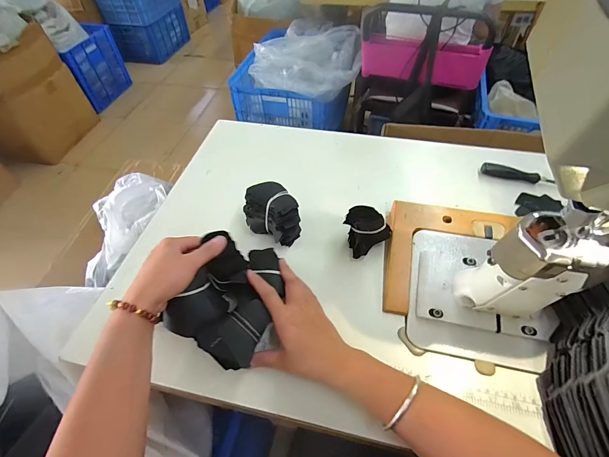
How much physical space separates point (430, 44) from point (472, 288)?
909 mm

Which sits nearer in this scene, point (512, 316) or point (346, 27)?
point (512, 316)

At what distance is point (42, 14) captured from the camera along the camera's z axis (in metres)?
1.95

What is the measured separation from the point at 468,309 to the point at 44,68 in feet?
7.74

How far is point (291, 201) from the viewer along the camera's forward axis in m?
0.49

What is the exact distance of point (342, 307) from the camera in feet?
1.46

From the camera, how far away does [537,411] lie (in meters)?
0.36

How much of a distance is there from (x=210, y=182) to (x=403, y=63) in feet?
2.92

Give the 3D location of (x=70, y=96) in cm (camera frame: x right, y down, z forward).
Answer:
(-143.2, -80.7, 195.0)

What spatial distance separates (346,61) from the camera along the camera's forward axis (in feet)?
4.48

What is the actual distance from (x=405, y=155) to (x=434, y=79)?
64.1 cm

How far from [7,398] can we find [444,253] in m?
0.65

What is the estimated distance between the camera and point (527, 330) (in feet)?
1.33

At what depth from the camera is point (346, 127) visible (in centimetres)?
196.8

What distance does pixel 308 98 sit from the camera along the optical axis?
119.1 centimetres

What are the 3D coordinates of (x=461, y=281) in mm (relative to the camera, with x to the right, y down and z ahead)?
(212, 72, 430)

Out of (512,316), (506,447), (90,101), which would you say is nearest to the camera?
(506,447)

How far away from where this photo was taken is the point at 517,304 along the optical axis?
407mm

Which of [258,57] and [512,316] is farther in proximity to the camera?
[258,57]

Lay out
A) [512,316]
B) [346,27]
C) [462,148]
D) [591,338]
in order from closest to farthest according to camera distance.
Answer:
[591,338] → [512,316] → [462,148] → [346,27]

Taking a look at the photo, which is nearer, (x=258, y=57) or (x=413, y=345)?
(x=413, y=345)

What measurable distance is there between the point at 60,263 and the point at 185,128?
1613 mm

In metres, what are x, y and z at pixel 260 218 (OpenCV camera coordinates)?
(-0.069, -0.016, 0.501)
